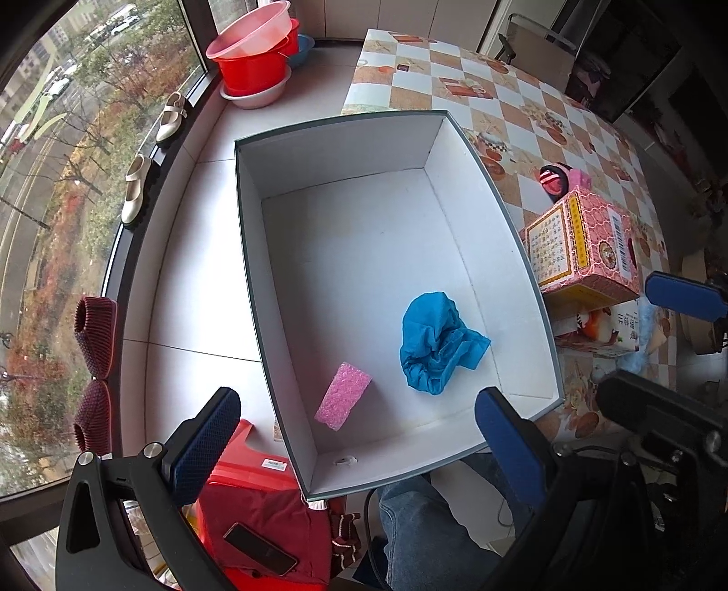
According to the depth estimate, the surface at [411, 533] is 320 millimetres from the camera.
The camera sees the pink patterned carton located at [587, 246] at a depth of 144 millimetres.
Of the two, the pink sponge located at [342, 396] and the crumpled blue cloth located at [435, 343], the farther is the crumpled blue cloth.
